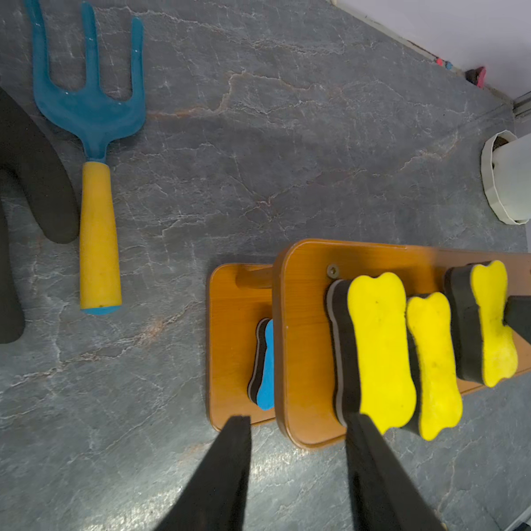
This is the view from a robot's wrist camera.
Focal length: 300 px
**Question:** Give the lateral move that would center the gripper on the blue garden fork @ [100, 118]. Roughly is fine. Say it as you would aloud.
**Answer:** fifteen centimetres left

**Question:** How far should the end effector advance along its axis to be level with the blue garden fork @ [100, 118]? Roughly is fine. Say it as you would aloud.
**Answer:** eighteen centimetres

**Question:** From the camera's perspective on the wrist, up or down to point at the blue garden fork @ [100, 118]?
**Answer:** up

